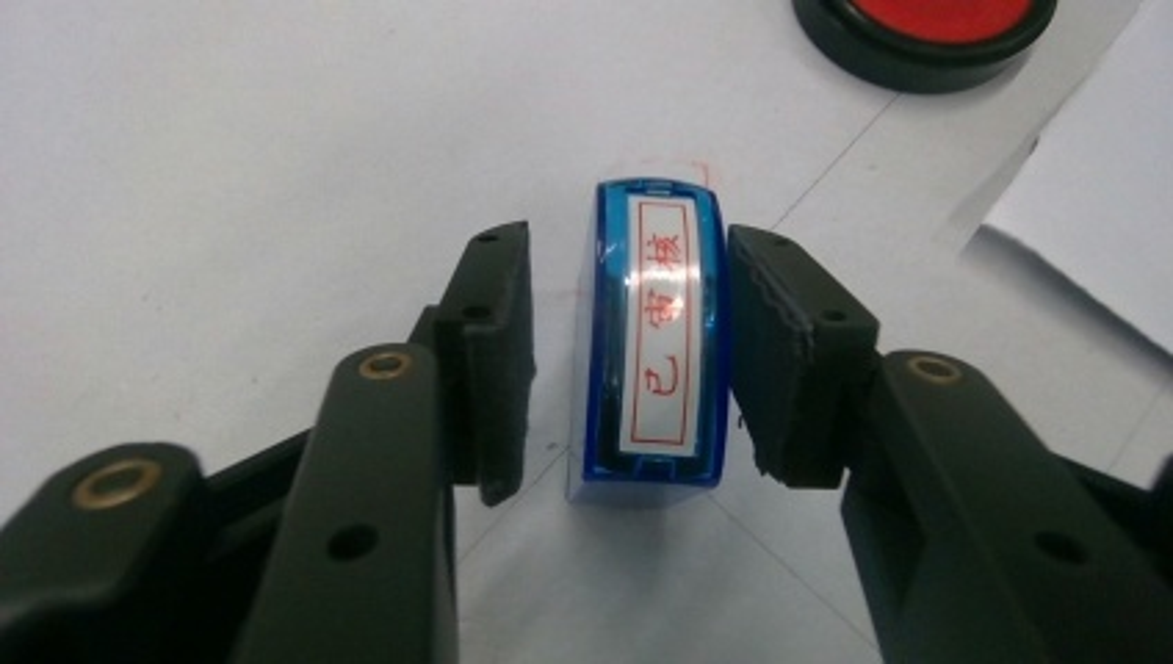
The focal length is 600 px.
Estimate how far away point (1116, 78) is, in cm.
16.3
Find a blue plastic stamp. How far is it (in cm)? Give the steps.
Position in the image: (654, 294)
Edge pixels: (648, 479), (657, 180)
Size in the image = sqrt((657 - 648)^2 + (479 - 180)^2) = 299 px
True size ≈ 4.6 cm
Distance from the camera = focal length * true size / size in the image = 600 * 4.6 / 299 = 9.2 cm
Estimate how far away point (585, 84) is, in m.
0.16
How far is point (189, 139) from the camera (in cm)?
15.7
